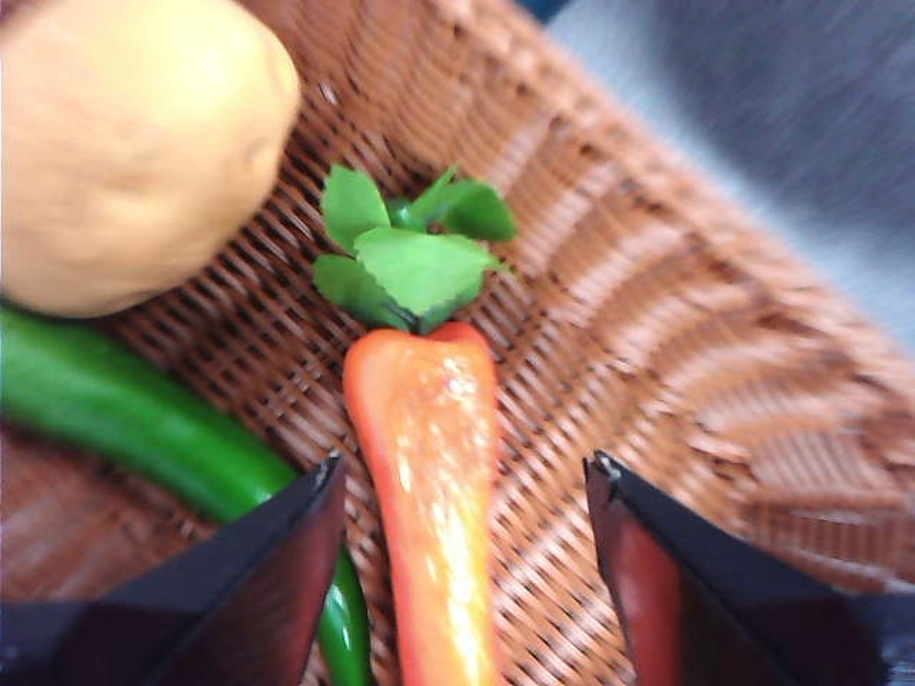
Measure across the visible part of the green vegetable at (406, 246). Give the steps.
True size ≈ 4.0 cm
Opposite edges: (330, 238), (490, 255)
Size in the image = sqrt((490 - 330)^2 + (255 - 238)^2) = 161 px
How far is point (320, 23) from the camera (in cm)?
19.1
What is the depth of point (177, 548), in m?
0.186
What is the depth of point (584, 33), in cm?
22.7
